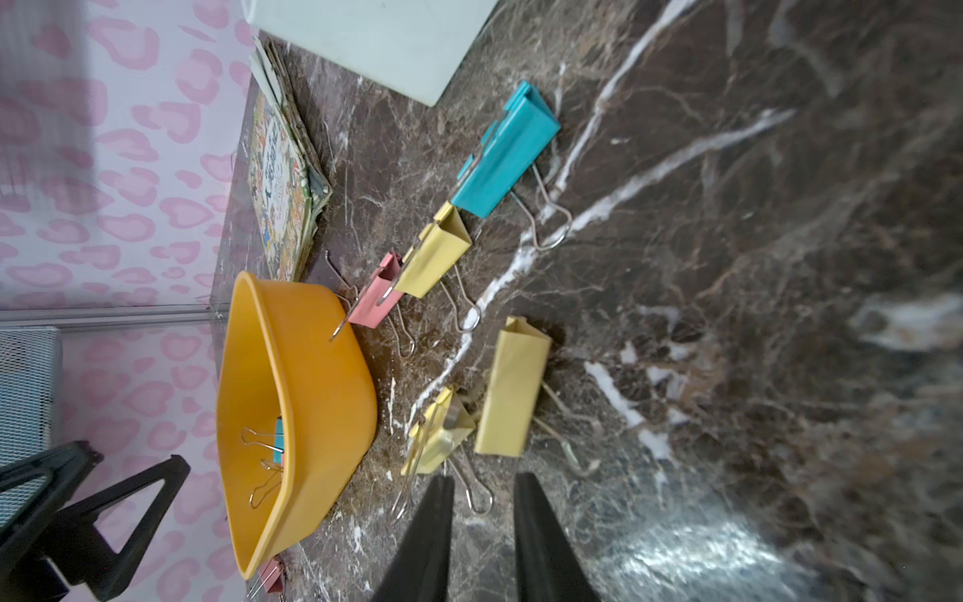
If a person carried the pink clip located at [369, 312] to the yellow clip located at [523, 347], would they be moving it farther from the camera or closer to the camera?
closer
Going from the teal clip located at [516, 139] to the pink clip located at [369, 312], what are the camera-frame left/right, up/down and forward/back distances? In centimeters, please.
left 8.8, then down 6.7, then forward 9.1
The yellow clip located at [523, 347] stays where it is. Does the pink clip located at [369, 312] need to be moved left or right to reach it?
right
